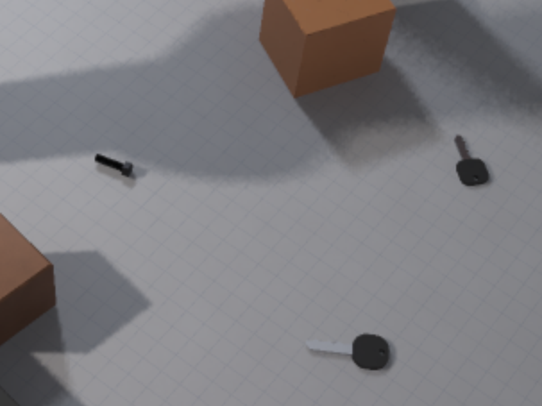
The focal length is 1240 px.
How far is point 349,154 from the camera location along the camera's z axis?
0.86 metres

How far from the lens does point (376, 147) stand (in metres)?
0.87

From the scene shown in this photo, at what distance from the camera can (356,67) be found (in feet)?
2.91

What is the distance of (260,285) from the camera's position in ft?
2.60
